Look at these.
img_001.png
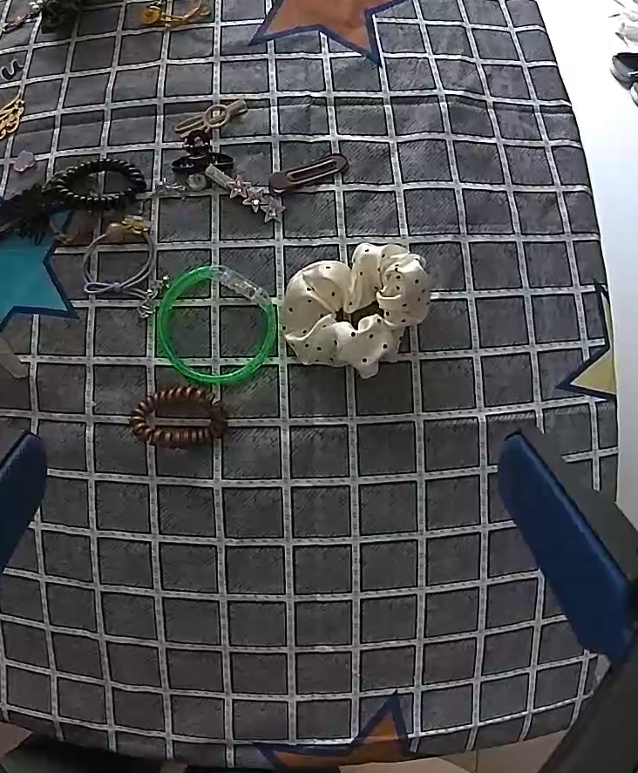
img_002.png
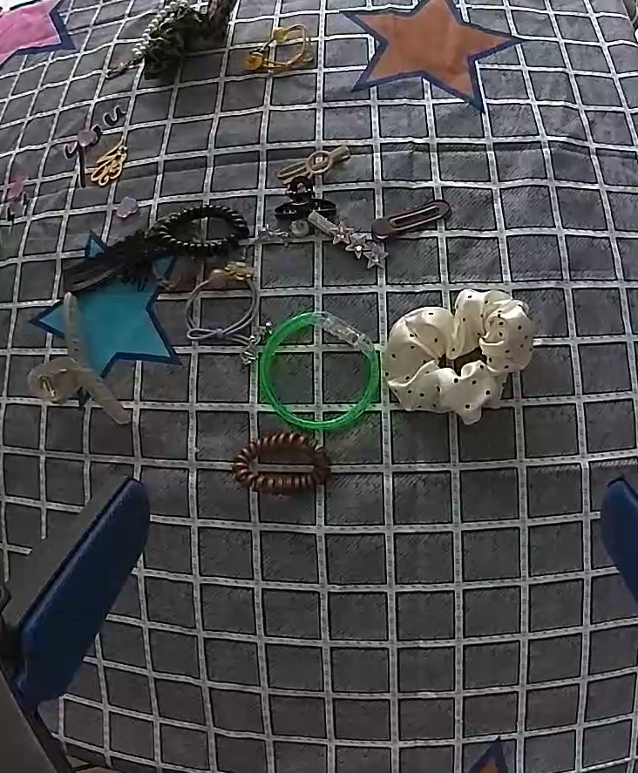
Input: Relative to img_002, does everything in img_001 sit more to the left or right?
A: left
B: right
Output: A
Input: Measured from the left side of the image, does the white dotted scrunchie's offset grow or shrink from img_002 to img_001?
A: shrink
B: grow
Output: A
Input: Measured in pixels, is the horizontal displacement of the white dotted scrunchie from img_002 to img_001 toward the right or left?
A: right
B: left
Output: B
